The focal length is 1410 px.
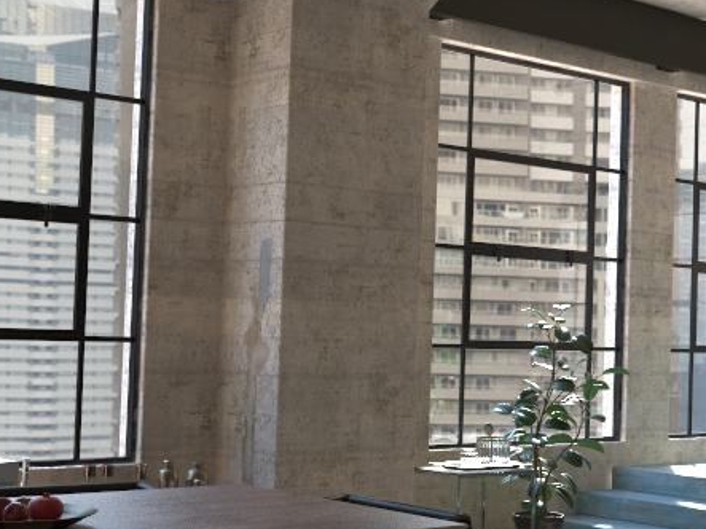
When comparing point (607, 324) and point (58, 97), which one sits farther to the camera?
point (607, 324)

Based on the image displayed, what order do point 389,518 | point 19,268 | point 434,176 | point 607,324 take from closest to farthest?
1. point 389,518
2. point 19,268
3. point 434,176
4. point 607,324

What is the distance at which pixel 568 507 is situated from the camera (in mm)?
9360

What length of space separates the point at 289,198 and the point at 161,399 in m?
1.26

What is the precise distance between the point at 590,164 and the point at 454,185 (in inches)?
49.3

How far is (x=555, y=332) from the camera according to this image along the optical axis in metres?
8.52

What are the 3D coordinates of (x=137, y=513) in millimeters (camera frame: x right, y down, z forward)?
(-666, 781, 4522)

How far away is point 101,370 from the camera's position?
745 cm

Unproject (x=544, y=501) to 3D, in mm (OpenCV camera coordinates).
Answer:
(1159, 1438, 8505)

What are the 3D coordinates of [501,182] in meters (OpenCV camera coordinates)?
(0.96, -0.53, 9.14)

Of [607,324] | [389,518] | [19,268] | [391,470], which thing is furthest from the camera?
[607,324]

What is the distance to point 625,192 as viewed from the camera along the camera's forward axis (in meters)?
9.81

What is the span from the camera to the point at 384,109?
776 centimetres

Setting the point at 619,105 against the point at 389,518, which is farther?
the point at 619,105

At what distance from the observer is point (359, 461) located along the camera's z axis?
300 inches

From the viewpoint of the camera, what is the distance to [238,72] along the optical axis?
25.6 feet

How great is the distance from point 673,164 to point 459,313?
225 centimetres

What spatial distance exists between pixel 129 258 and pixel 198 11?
1381 mm

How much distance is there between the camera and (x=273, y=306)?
7.40m

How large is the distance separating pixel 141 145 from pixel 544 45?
9.73 feet

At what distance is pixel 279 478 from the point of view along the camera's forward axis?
7.31 meters

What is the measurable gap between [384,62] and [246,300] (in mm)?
1496

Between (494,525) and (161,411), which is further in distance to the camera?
(494,525)
